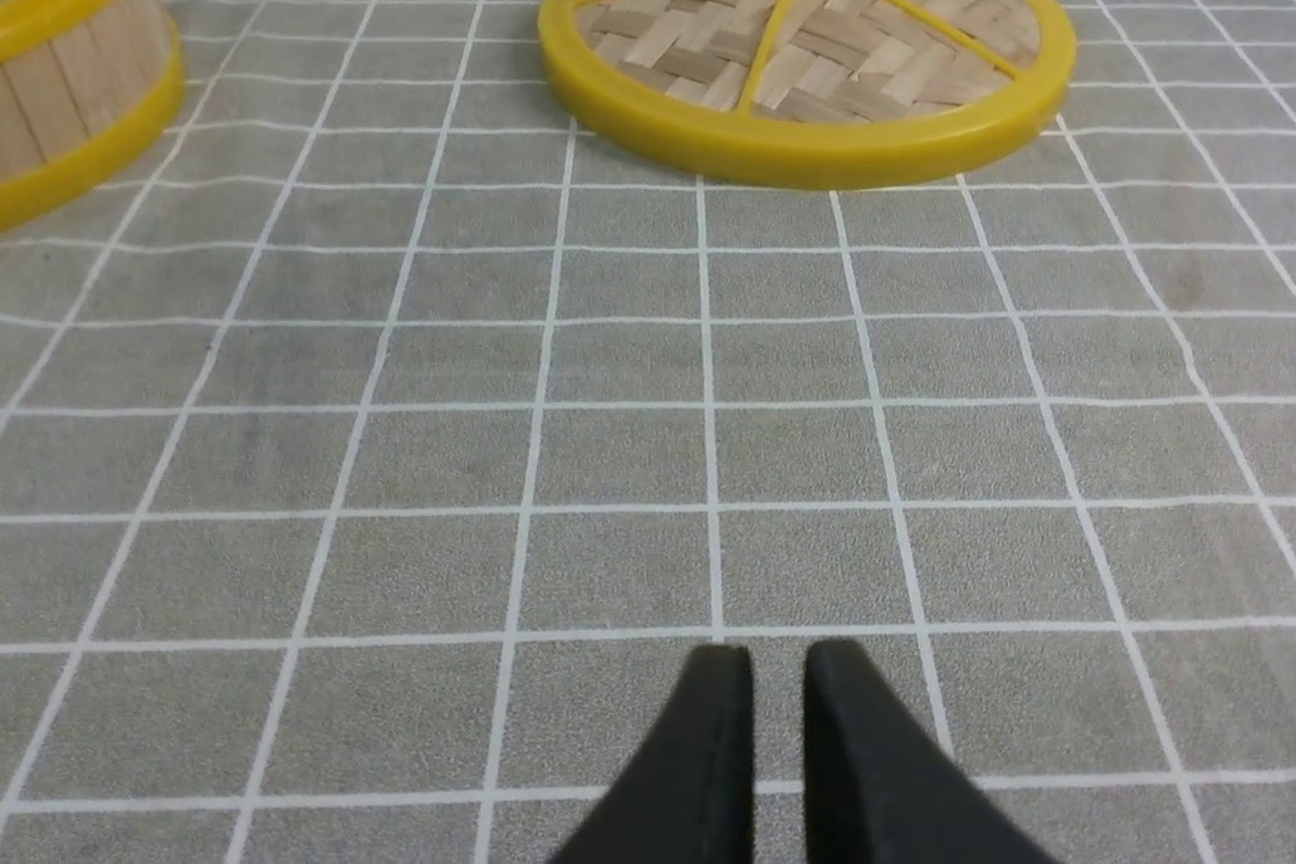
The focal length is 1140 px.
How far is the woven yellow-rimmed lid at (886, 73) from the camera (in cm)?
45.5
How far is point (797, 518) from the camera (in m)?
0.298
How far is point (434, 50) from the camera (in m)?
0.495
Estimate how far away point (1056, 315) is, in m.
0.365
